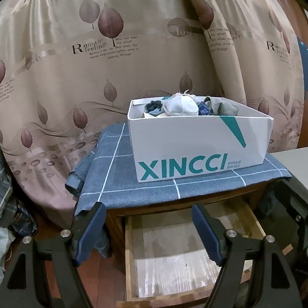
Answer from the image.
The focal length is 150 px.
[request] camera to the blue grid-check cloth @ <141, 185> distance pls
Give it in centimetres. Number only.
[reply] 24.5
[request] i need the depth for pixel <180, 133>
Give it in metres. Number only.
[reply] 0.213
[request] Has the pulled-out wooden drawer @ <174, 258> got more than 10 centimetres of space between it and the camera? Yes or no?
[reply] Yes.
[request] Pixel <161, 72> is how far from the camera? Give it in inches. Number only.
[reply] 18.7
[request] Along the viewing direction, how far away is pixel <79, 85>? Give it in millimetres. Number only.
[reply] 453
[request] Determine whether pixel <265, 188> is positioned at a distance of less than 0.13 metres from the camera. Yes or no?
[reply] No.
